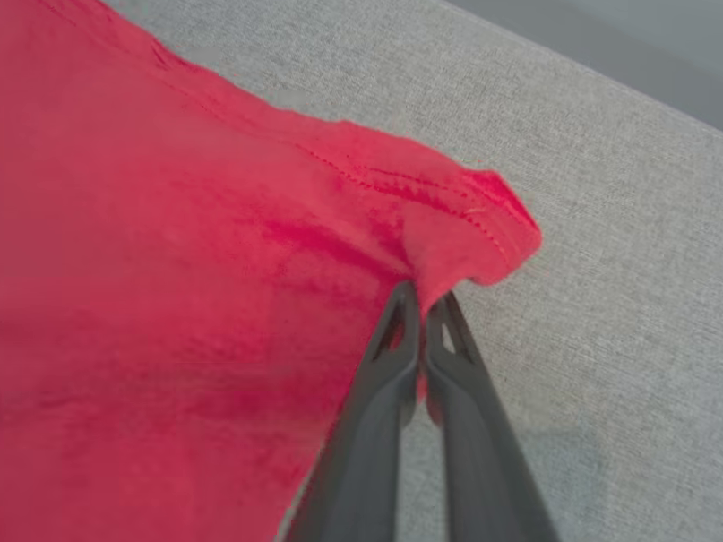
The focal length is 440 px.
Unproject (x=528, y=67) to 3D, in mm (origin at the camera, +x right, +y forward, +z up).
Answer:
(76, 191, 93)

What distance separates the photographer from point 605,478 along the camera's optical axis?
16.2cm

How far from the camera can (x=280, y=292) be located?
0.164 m

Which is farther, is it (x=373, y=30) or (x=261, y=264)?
(x=373, y=30)

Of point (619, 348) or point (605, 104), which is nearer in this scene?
point (619, 348)

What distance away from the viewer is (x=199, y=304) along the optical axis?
16.4cm

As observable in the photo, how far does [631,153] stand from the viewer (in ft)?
0.603

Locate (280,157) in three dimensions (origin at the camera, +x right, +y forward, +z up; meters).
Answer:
(-0.030, 0.165, 0.042)

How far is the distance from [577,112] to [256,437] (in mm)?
186

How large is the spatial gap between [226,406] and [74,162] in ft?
0.345

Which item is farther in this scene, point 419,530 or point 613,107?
point 613,107

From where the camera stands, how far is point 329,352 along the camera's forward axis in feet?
0.521

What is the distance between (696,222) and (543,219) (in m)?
0.071

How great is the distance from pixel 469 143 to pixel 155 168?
12.2 cm

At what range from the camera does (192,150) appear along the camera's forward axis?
0.544ft

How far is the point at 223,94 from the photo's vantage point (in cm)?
17.8

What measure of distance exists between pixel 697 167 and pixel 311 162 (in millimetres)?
173

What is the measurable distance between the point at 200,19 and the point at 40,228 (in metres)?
0.106

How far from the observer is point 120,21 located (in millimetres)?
185

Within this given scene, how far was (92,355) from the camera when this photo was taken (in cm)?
16.3

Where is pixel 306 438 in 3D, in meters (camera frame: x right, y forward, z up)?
(-0.018, 0.153, -0.057)
